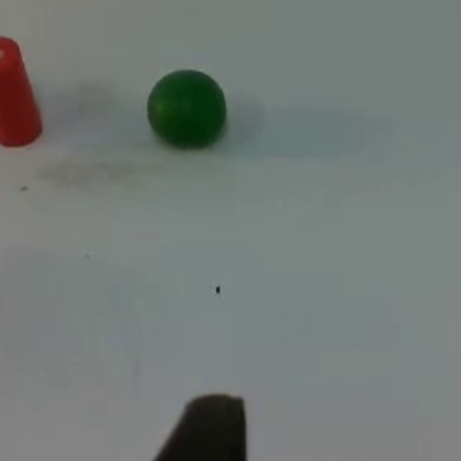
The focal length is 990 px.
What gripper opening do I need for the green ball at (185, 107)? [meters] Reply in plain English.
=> That'd be about 0.044 m.
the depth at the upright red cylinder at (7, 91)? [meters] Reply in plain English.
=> Depth: 0.541 m.
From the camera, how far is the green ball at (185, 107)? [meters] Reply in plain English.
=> The green ball at (185, 107) sits about 0.545 m away.
